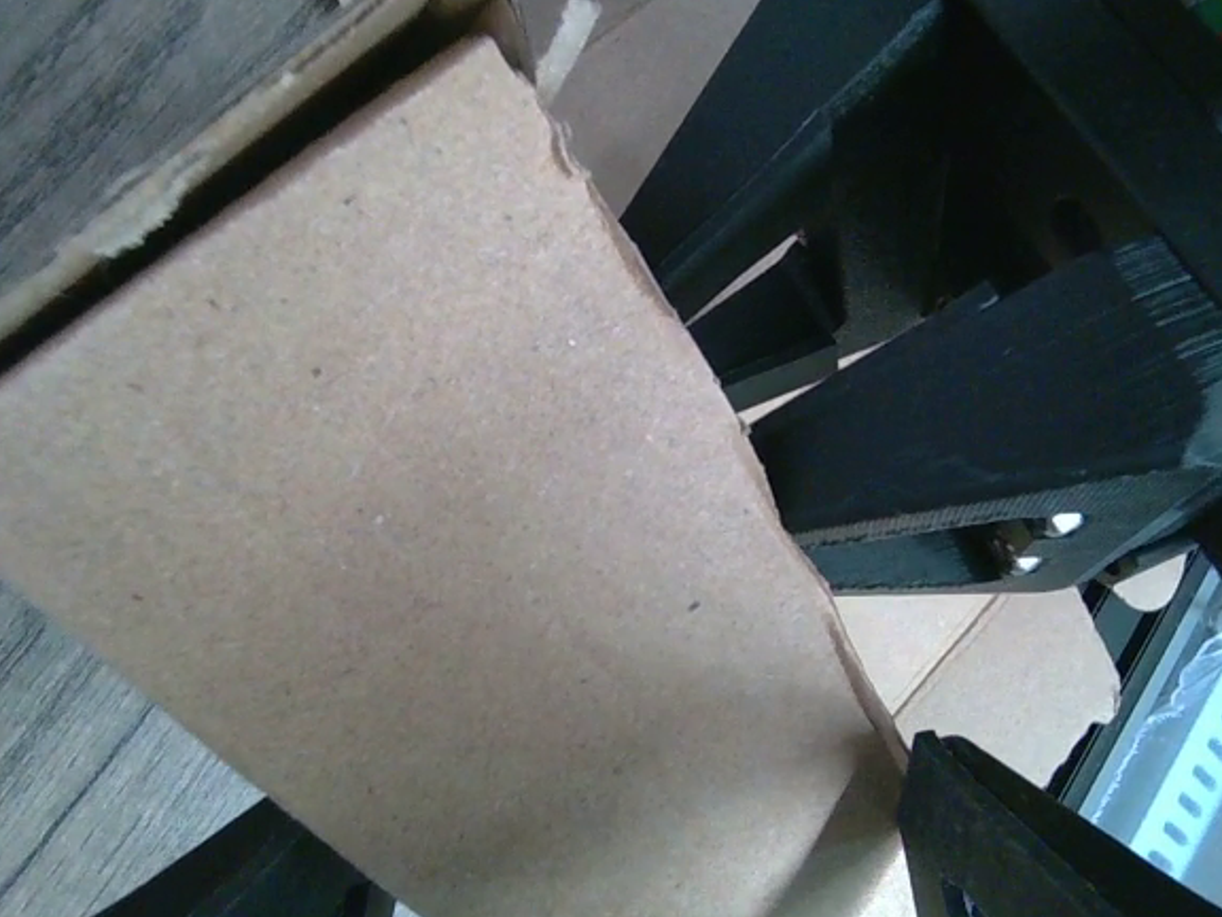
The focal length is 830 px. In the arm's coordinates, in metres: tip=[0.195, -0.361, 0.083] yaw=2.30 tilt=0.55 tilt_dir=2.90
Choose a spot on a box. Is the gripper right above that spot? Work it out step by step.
Box: at (387, 476)
Going straight down, the gripper lands at: (652, 788)
Error right in the image ≈ -0.030 m
Error up in the image ≈ 0.040 m
Image right, in the arm's axes = (cos(yaw), sin(yaw)) = (cos(2.30), sin(2.30)) = (-0.666, 0.746)
Image up, in the arm's axes = (-sin(yaw), cos(yaw)) = (-0.746, -0.666)
Move = error right * image right + error up * image up = -0.030 * (-0.666, 0.746) + 0.040 * (-0.746, -0.666) = (-0.010, -0.049) m
New position = tip + move = (0.195, -0.361) + (-0.010, -0.049) = (0.185, -0.410) m
Distance to move = sqrt((-0.010)^2 + (-0.049)^2) = 0.050 m
Lined up (within 0.02 m)? 0.050 >= 0.02, so no
